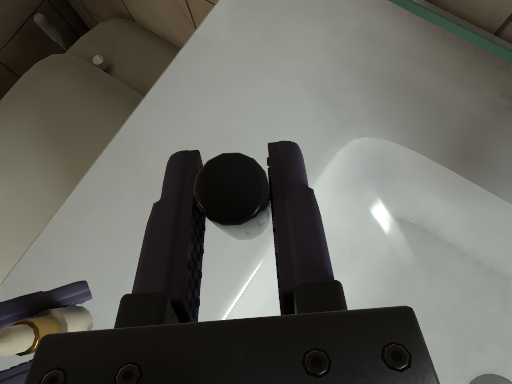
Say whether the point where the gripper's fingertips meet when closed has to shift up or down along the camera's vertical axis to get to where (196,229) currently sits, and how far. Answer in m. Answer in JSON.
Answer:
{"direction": "down", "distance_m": 0.020}

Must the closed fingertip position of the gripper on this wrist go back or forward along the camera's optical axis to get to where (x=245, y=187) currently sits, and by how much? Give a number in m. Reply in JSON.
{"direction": "back", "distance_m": 0.027}

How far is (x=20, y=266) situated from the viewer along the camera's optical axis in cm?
32.3

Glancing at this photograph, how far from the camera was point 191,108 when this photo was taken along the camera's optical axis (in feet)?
1.13

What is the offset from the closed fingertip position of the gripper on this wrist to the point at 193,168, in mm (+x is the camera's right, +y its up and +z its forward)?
(-13, -2, -13)

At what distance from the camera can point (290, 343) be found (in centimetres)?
6.5

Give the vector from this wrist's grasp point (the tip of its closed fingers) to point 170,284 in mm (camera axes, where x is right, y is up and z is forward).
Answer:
(-13, -31, -41)

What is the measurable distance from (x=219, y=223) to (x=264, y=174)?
0.059 ft

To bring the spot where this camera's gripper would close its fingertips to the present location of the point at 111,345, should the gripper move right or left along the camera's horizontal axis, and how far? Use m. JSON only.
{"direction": "left", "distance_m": 0.019}

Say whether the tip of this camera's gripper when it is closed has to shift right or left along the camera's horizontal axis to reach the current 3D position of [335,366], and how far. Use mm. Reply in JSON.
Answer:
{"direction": "right", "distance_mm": 20}

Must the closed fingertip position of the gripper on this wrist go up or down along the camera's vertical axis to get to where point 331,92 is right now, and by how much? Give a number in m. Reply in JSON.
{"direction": "up", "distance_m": 0.079}

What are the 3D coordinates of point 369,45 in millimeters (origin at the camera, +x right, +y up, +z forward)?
(103, 132, 346)

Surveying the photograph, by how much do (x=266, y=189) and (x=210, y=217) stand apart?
0.055ft

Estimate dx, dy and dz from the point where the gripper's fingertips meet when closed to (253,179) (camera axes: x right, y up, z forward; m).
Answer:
(0.006, -0.006, -0.026)

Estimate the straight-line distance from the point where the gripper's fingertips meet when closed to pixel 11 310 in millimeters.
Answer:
154

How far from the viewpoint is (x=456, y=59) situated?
1.109 feet

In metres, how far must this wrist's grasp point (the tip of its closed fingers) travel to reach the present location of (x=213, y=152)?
0.21

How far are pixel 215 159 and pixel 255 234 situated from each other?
4.1cm

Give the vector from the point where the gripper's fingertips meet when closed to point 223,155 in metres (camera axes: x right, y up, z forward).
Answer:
(-0.002, 0.001, -0.024)

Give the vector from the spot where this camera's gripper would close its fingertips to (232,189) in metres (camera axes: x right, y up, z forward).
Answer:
(0.000, -0.009, -0.027)
